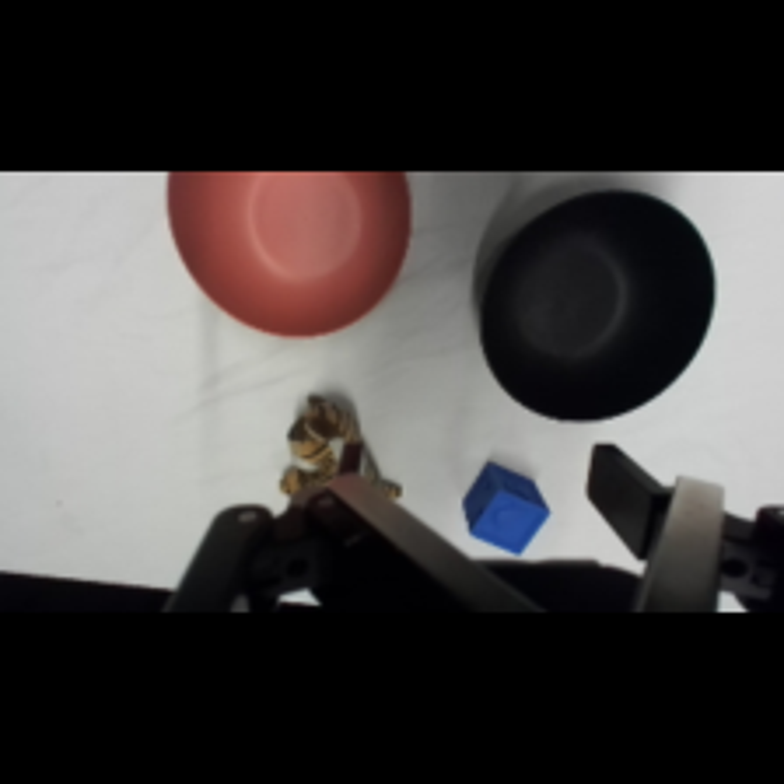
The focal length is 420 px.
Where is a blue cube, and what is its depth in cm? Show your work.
Location: (505, 509)
Edges: (489, 541), (522, 475)
Apparent size = sqrt((522 - 489)^2 + (541 - 475)^2) = 74 px
True size ≈ 7.2 cm
Depth = focal length * true size / apparent size = 420 * 7.2 / 74 = 40.9 cm
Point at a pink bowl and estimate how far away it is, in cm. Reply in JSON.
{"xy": [288, 246], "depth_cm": 36.0}
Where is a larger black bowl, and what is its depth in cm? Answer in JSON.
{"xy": [596, 302], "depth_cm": 37.5}
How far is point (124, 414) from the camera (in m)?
0.416
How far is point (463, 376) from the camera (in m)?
0.402
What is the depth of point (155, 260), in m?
0.369
